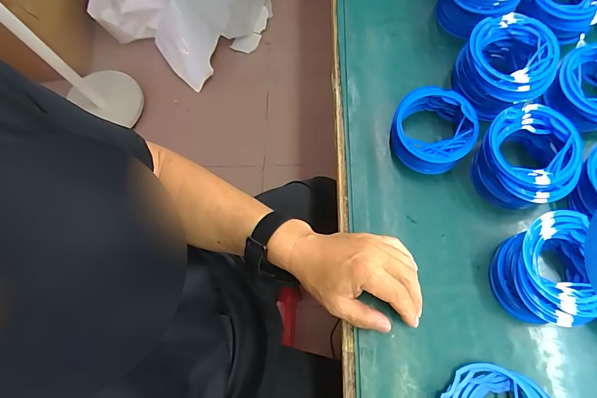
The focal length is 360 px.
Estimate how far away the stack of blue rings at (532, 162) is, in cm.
42.0
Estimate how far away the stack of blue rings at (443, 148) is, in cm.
44.2
